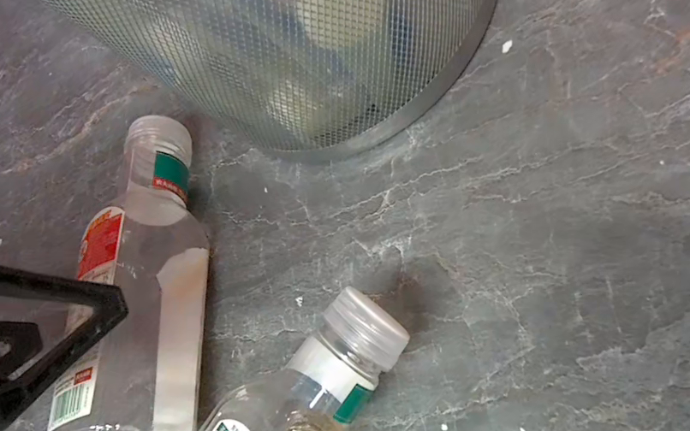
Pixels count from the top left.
The depth of the point at x=523, y=37 is 0.326m.
In camera coordinates, the point at x=221, y=250 has a depth of 0.386m.
The estimated distance from the point at x=108, y=253 to the point at x=161, y=10 is 0.135m.
In terms of distance to the camera, between the point at x=108, y=253 and the point at x=161, y=10 the larger belongs to the point at x=108, y=253.
From where the picture was taken, the point at x=496, y=286 is about 0.280m away.
The straight-line distance between the point at x=447, y=392 and the point at x=428, y=357 is 0.019m.
